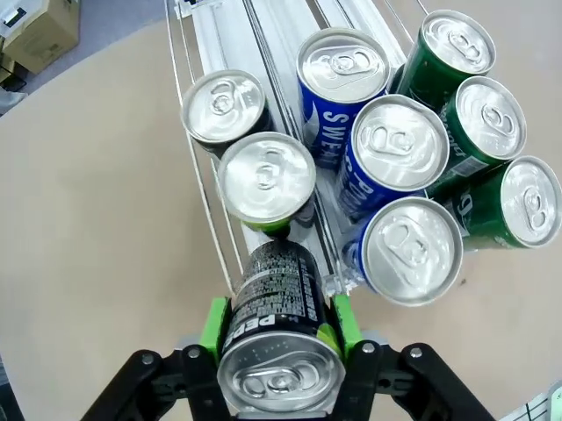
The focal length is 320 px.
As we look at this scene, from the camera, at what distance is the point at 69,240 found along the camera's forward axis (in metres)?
0.312

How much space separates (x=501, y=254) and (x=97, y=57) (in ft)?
1.792

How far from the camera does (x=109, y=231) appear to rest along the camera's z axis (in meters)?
0.308

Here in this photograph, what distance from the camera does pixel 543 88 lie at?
11.07 inches

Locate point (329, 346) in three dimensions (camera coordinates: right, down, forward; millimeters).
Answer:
(16, 46, 101)

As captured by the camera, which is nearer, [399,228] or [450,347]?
[399,228]

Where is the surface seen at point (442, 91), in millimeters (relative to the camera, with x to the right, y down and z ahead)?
(101, -77, 173)

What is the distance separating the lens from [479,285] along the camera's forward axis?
0.266m

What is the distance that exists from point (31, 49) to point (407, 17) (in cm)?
195.2

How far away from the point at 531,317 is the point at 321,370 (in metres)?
0.306

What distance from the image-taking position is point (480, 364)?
256 mm

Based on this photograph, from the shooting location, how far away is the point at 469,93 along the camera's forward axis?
14.7cm

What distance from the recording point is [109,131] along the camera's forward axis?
1.060 ft

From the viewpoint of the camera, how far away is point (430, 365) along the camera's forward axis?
0.090m

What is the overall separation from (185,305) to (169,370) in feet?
0.670

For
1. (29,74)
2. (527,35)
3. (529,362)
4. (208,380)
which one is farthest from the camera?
(29,74)

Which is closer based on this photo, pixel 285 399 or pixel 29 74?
pixel 285 399

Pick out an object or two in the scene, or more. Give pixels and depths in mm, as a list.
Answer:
- blue-and-white Pocari cans [395, 157]: 148 mm
- dispenser [263, 35]: 313 mm
- black Pepsi can [276, 337]: 101 mm
- green cans [492, 163]: 148 mm
